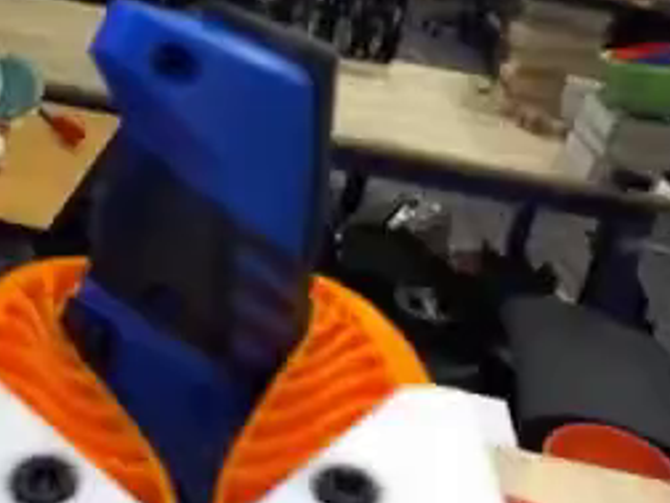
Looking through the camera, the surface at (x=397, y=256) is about 241 cm away.
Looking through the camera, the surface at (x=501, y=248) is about 274 cm away.
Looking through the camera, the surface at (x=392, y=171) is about 201 cm away.
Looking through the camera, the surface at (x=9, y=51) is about 204 cm away.
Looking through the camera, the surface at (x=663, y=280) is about 336 cm away.
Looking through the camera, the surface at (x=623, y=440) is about 120 cm away.
